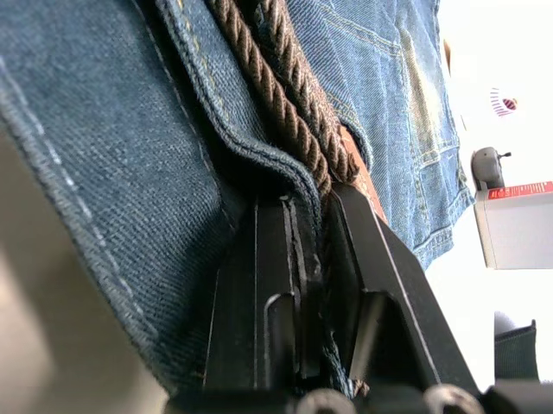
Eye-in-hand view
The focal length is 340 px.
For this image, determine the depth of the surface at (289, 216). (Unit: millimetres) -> 78 millimetres
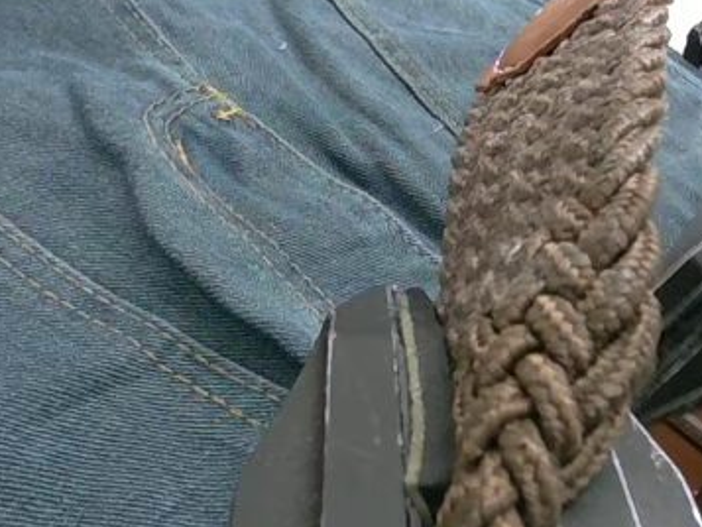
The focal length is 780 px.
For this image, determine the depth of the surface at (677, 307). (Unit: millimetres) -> 151 millimetres
